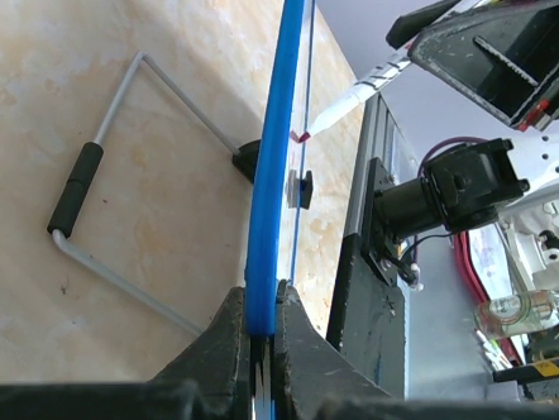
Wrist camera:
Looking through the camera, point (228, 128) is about 37.9 centimetres away.
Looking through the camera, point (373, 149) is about 69.3 centimetres away.
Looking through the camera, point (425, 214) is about 55.9 centimetres away.
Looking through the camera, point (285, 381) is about 7.8 centimetres away.
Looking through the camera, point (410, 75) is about 82.7 centimetres away.
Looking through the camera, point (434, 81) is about 82.6 centimetres away.
